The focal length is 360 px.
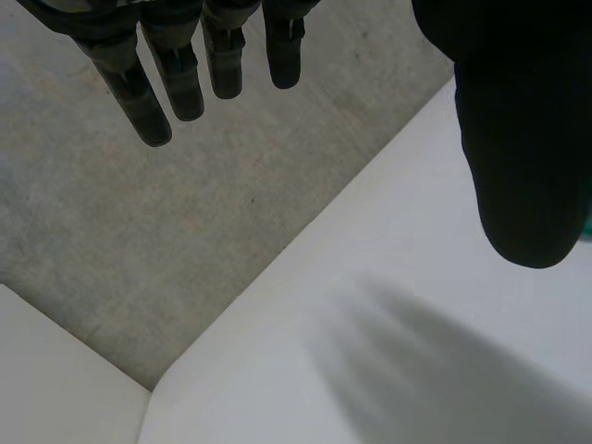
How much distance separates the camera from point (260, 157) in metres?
0.61

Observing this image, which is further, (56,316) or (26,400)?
(56,316)

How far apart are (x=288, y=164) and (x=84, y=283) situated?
0.38 m

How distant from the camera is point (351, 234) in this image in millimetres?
486

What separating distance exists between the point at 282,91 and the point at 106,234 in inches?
14.47

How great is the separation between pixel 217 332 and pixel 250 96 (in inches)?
15.29

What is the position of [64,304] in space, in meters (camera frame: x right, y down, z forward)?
(-0.370, 0.127, 0.573)

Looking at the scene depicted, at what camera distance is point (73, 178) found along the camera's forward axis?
0.55 meters

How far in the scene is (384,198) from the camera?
48.9cm

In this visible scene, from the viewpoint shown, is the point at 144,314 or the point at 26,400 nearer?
the point at 26,400

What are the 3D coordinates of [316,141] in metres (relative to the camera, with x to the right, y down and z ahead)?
(0.035, -0.144, 0.630)

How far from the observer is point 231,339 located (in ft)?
1.72

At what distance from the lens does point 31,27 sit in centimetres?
51.4

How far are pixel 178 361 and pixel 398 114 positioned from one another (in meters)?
0.58

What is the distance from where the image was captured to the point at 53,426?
1.364 ft

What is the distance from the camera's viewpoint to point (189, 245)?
605 millimetres

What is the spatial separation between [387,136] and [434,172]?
0.23 meters

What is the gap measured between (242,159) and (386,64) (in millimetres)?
306

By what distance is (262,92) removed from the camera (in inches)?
23.56

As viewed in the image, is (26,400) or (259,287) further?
(259,287)

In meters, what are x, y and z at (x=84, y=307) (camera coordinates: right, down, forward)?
(-0.342, 0.133, 0.580)
